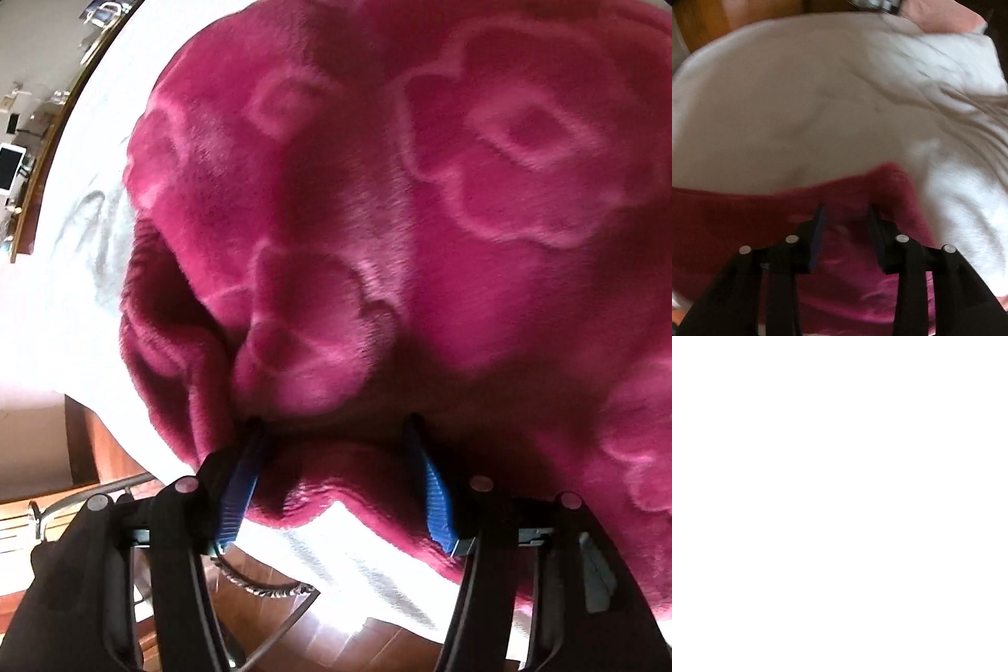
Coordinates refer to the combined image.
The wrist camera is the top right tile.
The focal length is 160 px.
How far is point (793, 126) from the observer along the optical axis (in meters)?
0.23

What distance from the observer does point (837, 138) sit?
0.21 metres

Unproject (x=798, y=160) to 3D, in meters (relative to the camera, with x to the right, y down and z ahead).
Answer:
(-0.057, -0.009, 0.213)

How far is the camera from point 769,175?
0.679ft

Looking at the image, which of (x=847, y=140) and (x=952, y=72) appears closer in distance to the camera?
(x=847, y=140)

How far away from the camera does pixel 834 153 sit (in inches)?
7.87

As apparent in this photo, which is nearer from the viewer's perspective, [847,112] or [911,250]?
[911,250]

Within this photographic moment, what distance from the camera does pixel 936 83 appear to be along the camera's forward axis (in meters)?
0.28

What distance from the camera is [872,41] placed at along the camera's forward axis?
299 mm

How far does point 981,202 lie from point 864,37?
42.9 centimetres

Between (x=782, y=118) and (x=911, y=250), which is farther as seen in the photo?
(x=782, y=118)

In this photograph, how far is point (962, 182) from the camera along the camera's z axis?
0.14m

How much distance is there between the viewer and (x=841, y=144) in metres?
0.20

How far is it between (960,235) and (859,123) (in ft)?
0.62

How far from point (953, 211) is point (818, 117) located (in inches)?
8.75

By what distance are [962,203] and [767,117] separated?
30.6 centimetres

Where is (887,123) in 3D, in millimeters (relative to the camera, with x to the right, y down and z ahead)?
(60, -57, 191)
